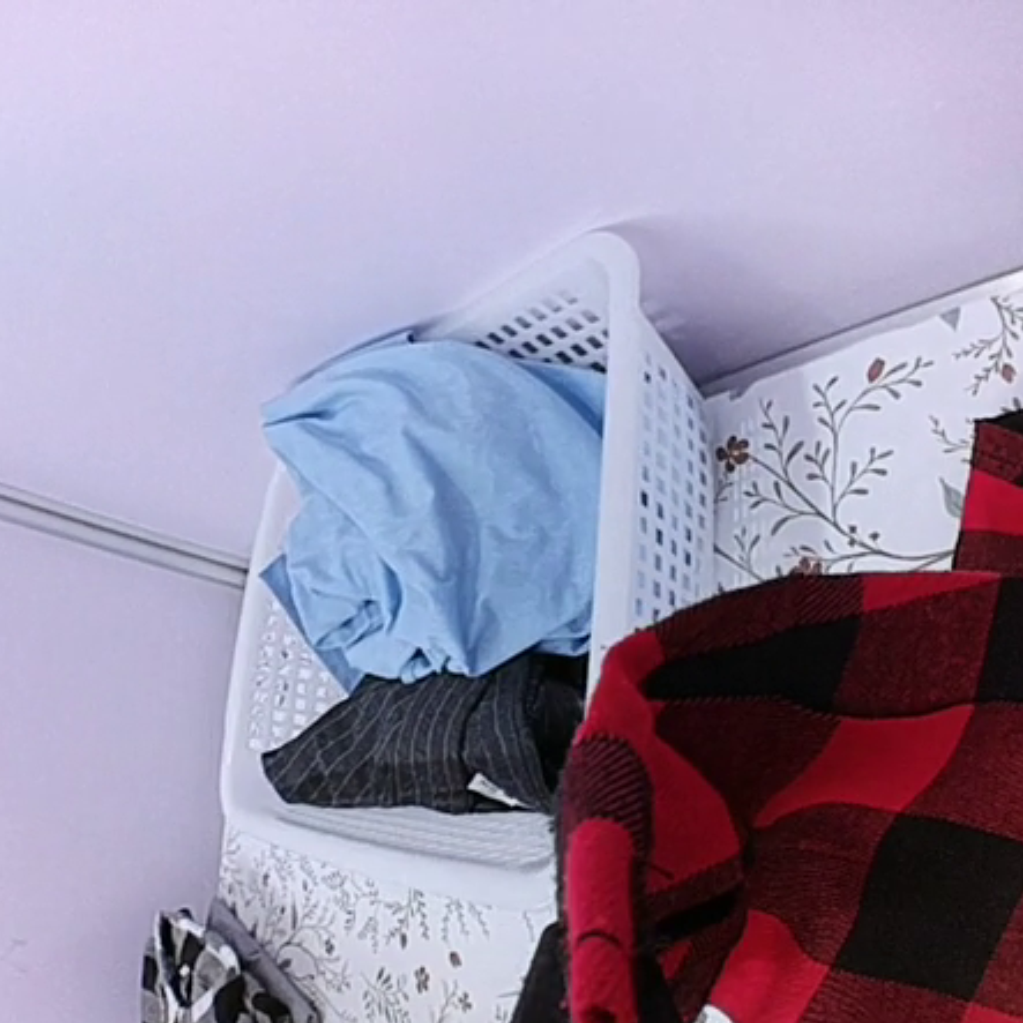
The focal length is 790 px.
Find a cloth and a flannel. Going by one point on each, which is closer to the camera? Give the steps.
Cloth: pixel (439, 460), depth ~ 34.9 cm
Flannel: pixel (943, 830), depth ~ 19.3 cm
Depths: 19.3 < 34.9
Closer to the camera: flannel
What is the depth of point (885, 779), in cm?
20.3
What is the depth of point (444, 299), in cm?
36.3
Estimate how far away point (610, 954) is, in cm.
7.2
